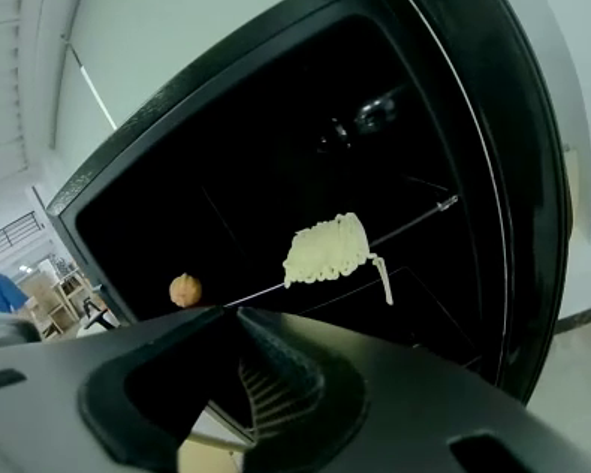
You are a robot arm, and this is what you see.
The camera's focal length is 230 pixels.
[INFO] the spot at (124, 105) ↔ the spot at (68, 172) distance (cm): 206.3
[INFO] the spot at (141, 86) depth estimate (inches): 32.5
